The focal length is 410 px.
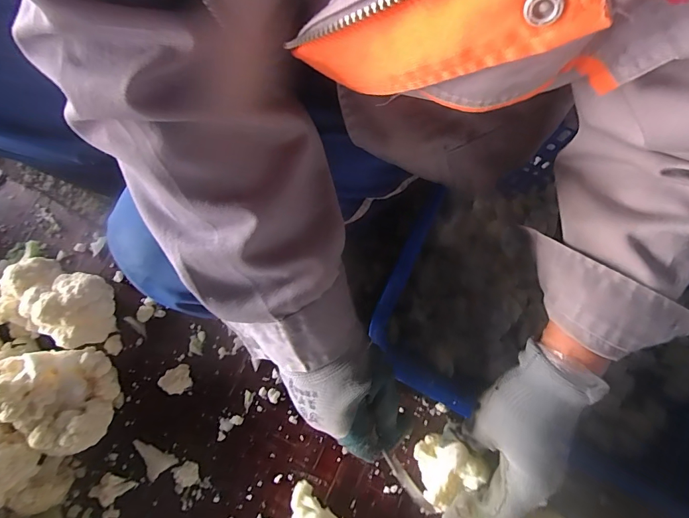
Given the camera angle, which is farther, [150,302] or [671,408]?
[671,408]

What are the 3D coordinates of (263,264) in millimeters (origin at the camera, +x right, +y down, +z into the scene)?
(-51, 3, 263)

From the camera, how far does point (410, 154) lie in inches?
11.97

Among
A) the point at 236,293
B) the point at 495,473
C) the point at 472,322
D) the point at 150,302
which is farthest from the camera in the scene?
the point at 472,322

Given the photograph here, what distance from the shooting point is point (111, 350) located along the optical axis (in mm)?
409

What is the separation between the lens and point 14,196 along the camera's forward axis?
1.454 feet

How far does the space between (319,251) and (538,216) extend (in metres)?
0.452

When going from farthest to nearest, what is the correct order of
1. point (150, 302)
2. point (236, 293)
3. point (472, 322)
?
point (472, 322) > point (150, 302) > point (236, 293)

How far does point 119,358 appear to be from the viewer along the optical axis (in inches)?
16.09

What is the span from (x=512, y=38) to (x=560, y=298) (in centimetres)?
22.0

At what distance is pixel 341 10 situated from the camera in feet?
0.517

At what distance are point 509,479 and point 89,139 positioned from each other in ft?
1.177

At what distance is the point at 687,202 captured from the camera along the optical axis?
0.263 metres

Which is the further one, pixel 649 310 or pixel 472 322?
pixel 472 322

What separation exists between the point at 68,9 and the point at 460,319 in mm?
569

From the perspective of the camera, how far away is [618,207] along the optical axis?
0.286 m

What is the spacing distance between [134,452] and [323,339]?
0.244 meters

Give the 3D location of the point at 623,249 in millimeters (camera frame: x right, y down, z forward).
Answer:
(195, -7, 278)

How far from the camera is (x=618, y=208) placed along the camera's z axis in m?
0.286

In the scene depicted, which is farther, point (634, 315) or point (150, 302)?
point (150, 302)

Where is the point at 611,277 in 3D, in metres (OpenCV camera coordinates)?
(0.187, 0.012, 0.281)

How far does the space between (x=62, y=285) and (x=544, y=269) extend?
40.6 centimetres

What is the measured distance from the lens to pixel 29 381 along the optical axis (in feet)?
1.138
